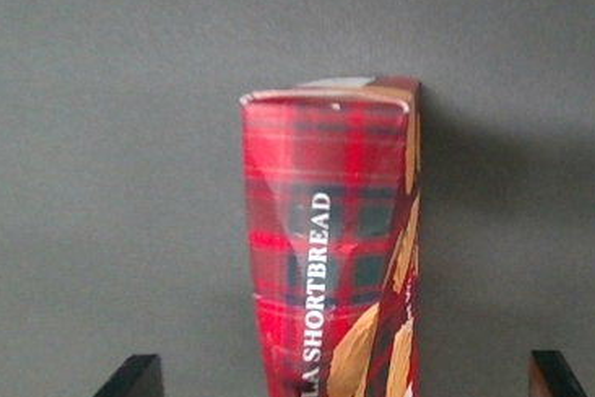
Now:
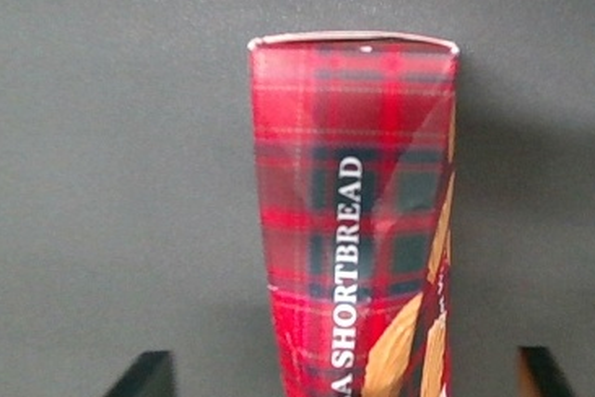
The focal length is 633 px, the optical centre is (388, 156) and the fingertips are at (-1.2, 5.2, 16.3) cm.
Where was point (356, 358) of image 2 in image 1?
[323, 354]
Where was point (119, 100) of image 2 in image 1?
[127, 124]
